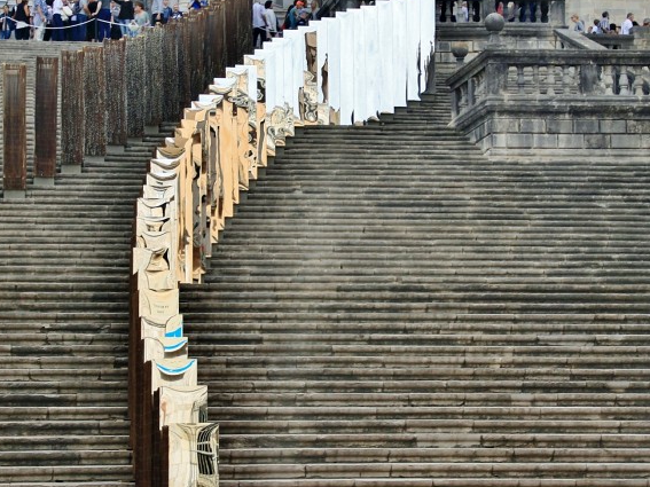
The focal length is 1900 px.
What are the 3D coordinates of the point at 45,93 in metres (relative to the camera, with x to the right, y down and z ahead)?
(-3.29, -1.77, 22.30)

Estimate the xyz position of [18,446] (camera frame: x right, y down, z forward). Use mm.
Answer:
(-2506, 1661, 15588)

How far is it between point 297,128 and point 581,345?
846 cm

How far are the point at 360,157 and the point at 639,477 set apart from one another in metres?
8.99

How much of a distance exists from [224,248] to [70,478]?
5177mm

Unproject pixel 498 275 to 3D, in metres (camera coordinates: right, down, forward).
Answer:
(1.80, 0.33, 19.76)

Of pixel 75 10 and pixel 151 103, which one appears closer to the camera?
pixel 151 103

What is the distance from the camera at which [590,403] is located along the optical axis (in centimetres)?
1674

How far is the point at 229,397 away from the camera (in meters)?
16.3

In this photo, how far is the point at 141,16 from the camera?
1265 inches

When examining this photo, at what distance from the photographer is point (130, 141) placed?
23.9m

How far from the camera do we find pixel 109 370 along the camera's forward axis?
54.3ft

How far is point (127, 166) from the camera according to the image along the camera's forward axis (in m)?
22.5

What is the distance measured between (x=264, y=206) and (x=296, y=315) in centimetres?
360

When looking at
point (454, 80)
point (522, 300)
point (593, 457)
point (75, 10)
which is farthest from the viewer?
point (75, 10)

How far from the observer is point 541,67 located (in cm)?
2576

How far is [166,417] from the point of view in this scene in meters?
13.8

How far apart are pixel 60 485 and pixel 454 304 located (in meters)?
5.07

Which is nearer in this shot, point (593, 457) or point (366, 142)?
point (593, 457)

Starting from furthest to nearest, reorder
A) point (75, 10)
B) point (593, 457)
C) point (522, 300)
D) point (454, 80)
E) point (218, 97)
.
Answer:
1. point (75, 10)
2. point (454, 80)
3. point (218, 97)
4. point (522, 300)
5. point (593, 457)

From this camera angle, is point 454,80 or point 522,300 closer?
point 522,300

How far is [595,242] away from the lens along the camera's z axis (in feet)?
68.6

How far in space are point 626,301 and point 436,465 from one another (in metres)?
4.17
